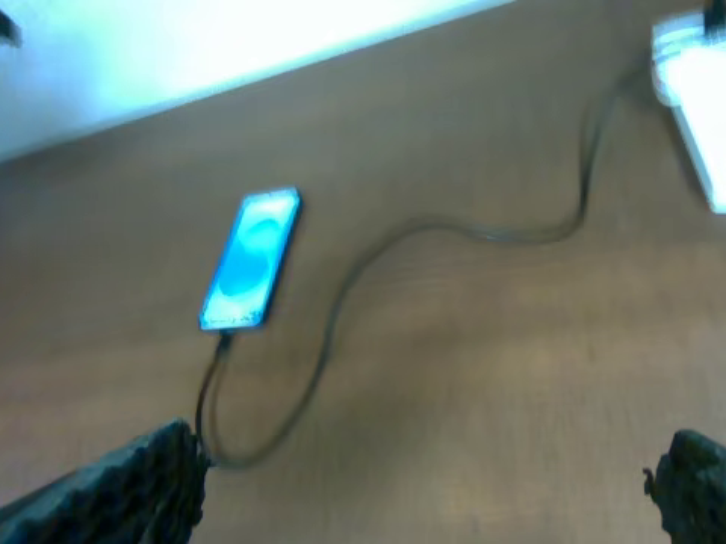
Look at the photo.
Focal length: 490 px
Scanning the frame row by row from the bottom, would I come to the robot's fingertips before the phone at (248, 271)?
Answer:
yes
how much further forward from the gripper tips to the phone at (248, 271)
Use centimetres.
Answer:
36.6
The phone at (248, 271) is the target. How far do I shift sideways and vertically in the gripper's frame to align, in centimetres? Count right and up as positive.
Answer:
[-18.5, -13.0]
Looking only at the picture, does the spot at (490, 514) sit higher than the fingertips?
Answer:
no
